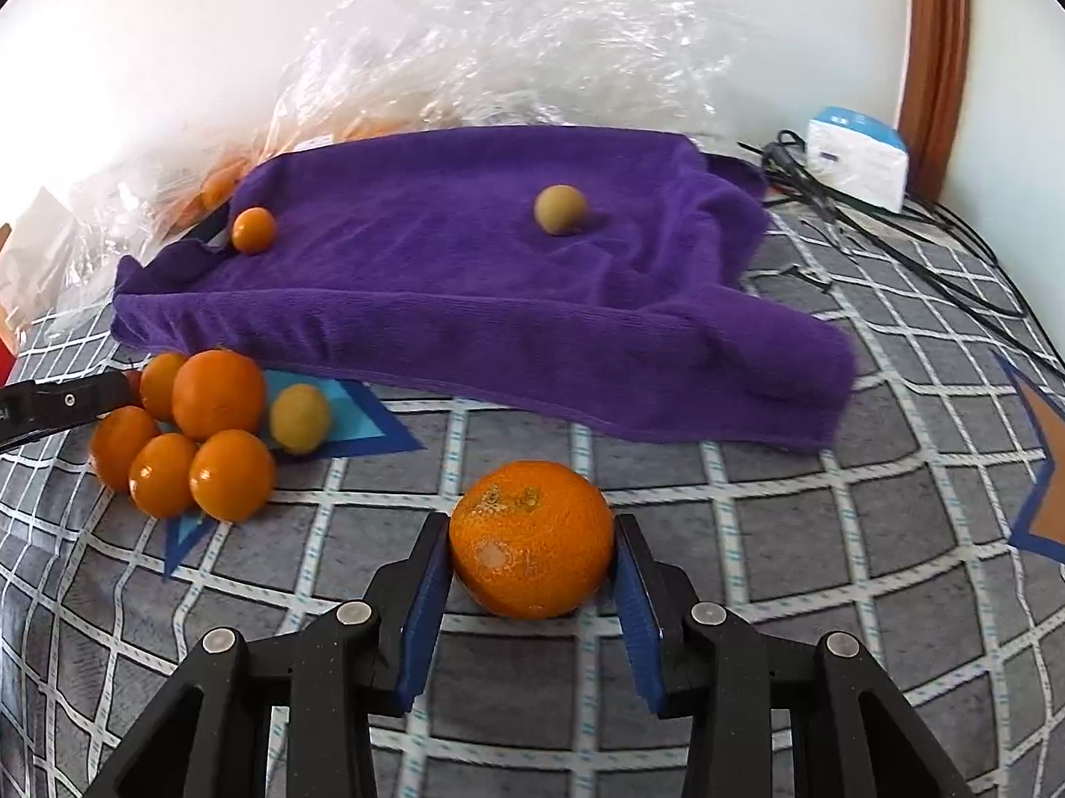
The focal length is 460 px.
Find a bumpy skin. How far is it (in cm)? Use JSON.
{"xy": [530, 540], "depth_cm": 9.8}
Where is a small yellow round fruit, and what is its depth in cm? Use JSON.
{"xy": [299, 418], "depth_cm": 14.8}
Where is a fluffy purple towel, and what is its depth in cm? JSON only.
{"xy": [492, 303], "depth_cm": 14.3}
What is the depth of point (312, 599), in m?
0.12
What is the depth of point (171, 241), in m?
0.33
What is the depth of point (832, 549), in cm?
11.4
